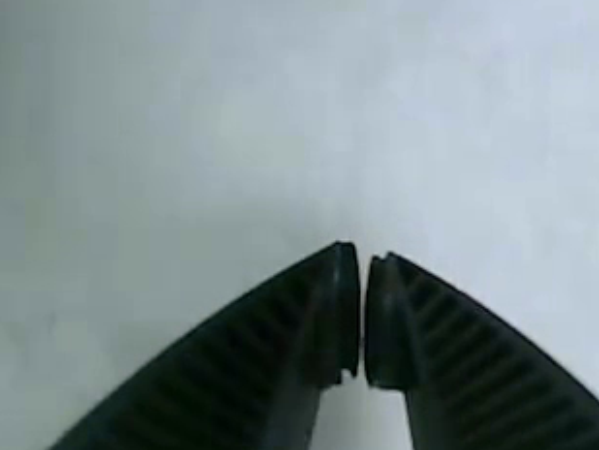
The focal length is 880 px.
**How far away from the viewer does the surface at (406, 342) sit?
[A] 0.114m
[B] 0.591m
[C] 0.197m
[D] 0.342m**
A

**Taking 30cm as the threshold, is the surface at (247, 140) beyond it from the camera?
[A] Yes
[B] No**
B

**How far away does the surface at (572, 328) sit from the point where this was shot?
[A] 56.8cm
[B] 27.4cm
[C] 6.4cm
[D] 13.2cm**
D

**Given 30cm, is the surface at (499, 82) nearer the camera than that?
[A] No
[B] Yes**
B

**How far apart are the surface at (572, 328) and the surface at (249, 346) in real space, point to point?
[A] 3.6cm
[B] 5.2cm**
B

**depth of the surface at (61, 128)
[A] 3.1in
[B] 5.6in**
B

